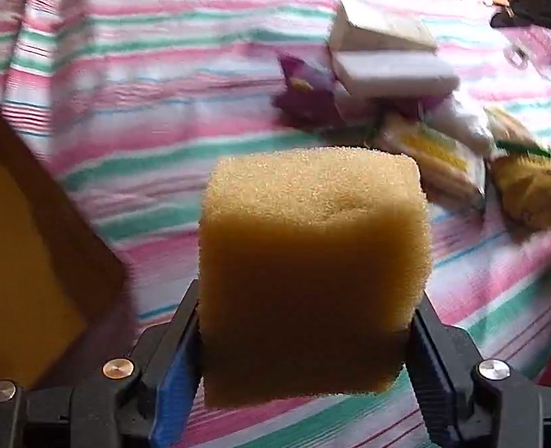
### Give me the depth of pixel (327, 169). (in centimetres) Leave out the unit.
10.0

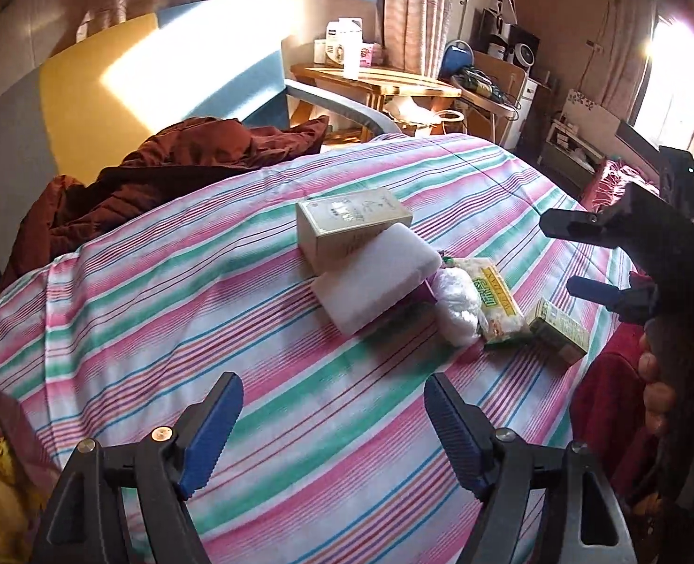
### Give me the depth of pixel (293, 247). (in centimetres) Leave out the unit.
28.5

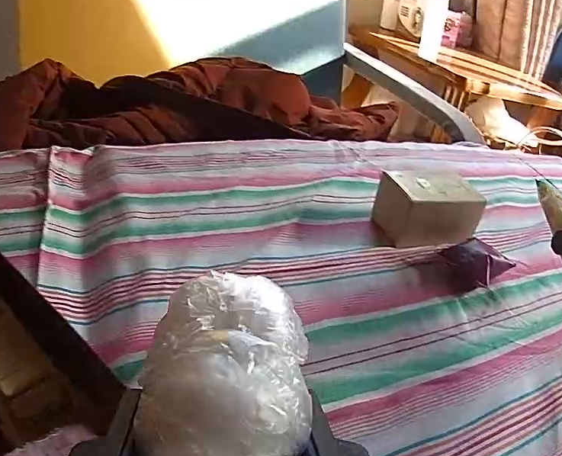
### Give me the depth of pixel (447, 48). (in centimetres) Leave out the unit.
138.6

